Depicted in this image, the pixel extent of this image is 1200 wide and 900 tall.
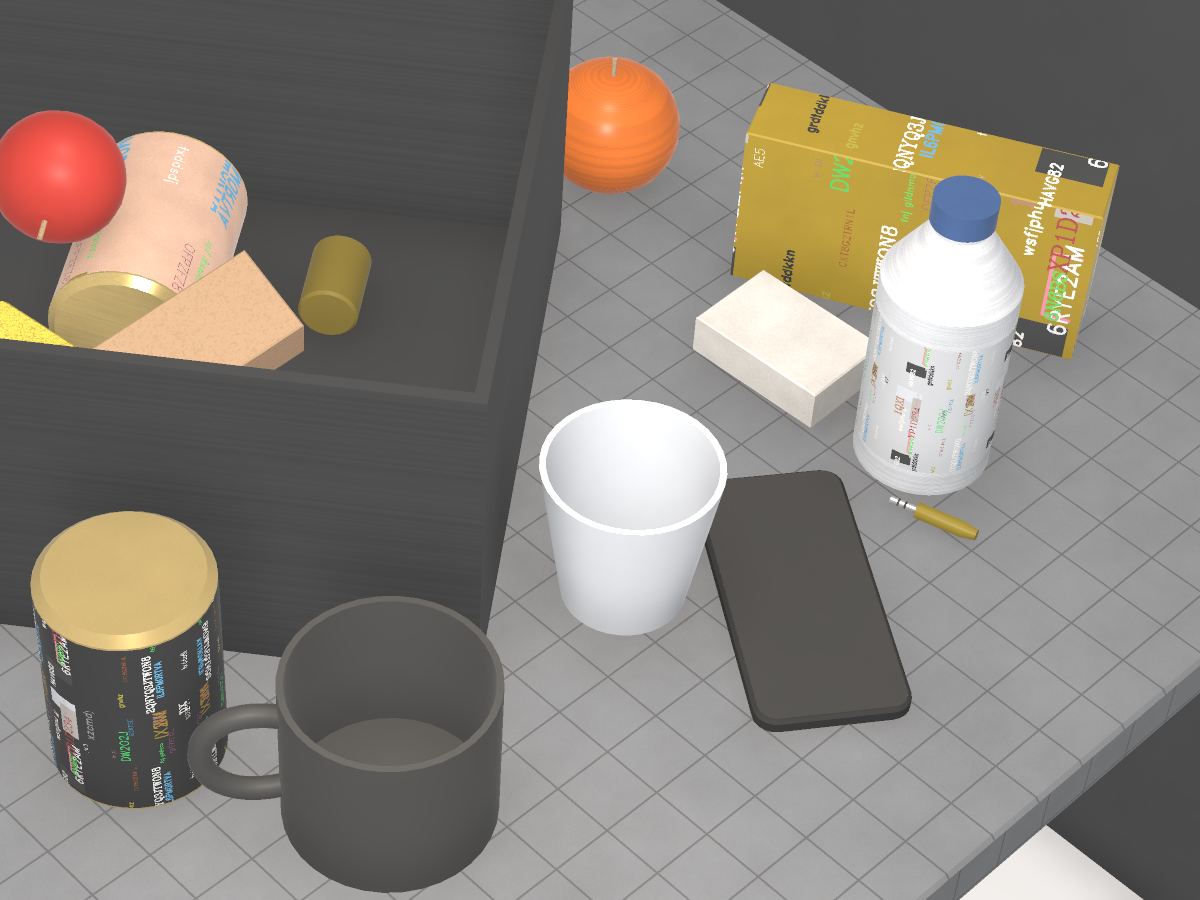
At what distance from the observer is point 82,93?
1.445 meters

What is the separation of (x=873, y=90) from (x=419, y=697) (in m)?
0.734

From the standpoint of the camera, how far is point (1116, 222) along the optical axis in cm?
174.1

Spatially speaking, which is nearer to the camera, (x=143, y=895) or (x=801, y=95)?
(x=143, y=895)

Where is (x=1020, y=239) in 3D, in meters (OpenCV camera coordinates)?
(0.201, -0.100, 1.391)

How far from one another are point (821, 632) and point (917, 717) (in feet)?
0.189

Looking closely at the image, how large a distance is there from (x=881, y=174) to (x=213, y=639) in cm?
41.8

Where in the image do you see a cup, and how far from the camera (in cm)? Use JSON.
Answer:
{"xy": [629, 490], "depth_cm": 131.3}

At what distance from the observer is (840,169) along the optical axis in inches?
54.95

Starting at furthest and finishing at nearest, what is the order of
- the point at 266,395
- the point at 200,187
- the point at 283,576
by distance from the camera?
the point at 200,187 → the point at 283,576 → the point at 266,395

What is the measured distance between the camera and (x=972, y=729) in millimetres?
1267

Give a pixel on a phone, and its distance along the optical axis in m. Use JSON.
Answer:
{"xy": [803, 605], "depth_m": 1.302}

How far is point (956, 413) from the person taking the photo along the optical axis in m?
1.327

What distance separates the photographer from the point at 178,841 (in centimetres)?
120.4

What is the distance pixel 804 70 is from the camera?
1584mm

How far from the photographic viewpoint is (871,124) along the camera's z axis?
1407 mm

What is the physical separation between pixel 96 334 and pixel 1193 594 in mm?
519

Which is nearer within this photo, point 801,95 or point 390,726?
point 390,726

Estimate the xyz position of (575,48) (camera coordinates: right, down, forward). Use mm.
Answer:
(-13, -219, 1587)
